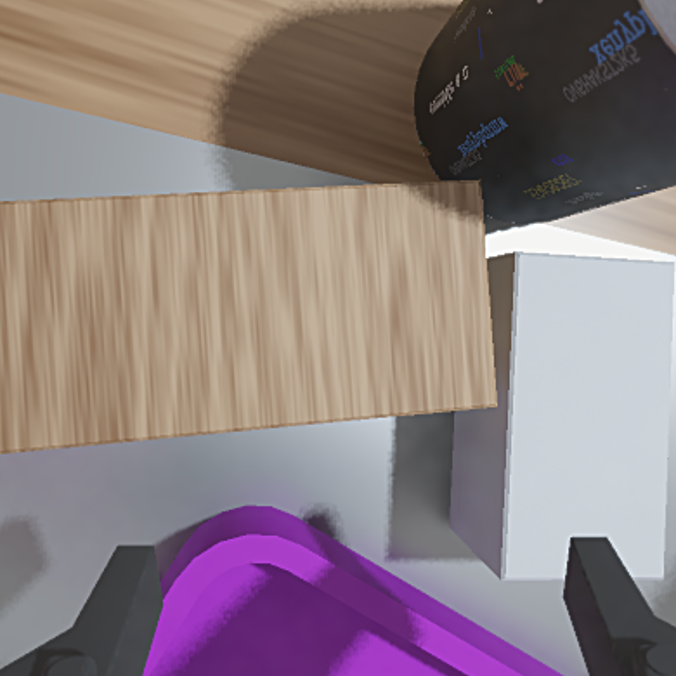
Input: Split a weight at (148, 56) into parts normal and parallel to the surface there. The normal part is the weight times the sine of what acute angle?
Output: 90 deg
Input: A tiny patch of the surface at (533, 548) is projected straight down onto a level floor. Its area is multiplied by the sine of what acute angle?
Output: 90 deg
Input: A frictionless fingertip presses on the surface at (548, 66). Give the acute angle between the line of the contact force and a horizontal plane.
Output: 0 deg
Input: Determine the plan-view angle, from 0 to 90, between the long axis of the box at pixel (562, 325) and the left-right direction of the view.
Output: 87 deg
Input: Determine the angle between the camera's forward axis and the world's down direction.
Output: 8 deg
